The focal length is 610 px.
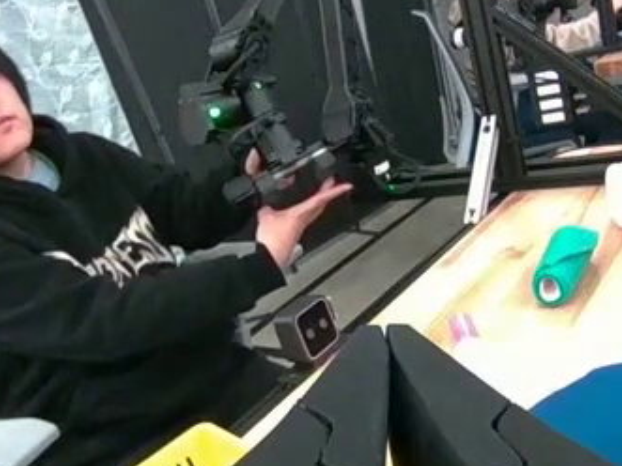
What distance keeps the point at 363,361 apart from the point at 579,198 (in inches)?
28.35

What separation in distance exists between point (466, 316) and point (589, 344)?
105mm

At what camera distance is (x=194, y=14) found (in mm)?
2899

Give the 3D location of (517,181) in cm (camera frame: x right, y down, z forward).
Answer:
(27.8, -6.9, 81.1)

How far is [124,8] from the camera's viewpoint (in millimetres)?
2636

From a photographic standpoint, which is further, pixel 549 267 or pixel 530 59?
pixel 530 59

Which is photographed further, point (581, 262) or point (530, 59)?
point (530, 59)

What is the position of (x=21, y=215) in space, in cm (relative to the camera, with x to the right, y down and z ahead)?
(-34.4, -2.1, 74.2)

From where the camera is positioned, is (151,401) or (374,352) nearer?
(374,352)

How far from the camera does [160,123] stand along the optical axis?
2.74 metres

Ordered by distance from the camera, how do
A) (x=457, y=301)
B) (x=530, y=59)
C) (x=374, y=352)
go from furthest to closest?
(x=530, y=59) → (x=457, y=301) → (x=374, y=352)

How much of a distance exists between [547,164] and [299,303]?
46.2cm

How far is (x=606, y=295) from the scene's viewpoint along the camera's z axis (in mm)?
497

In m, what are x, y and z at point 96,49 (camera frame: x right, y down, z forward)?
(-0.846, -0.724, 2.477)

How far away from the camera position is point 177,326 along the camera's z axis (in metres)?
0.69

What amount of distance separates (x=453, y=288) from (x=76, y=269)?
433 millimetres

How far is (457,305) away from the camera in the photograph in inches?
22.16

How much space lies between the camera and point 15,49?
221.8 centimetres

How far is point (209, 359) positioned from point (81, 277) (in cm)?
18.1

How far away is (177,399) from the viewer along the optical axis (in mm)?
744

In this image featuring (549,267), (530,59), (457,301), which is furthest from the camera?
(530,59)

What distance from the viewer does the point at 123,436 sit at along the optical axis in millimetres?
738

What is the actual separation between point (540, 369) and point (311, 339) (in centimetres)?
19.0
